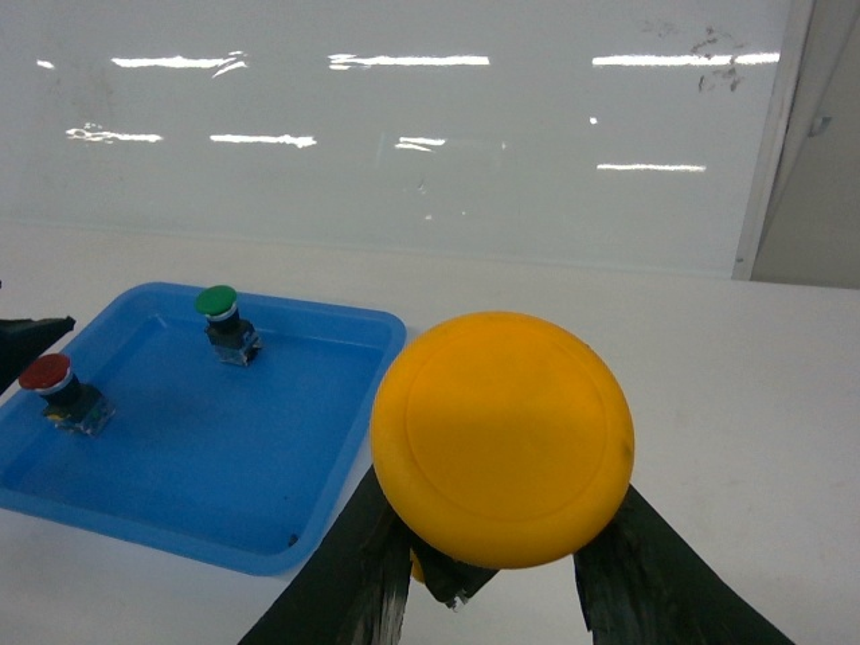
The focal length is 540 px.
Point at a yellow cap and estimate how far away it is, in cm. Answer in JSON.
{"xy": [503, 426], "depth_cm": 7.2}
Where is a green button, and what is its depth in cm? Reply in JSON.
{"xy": [212, 301], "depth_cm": 47.7}
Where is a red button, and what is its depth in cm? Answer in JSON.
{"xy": [49, 370], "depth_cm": 43.0}
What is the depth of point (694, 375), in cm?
48.4
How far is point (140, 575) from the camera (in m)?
0.381
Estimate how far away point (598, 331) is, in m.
0.531
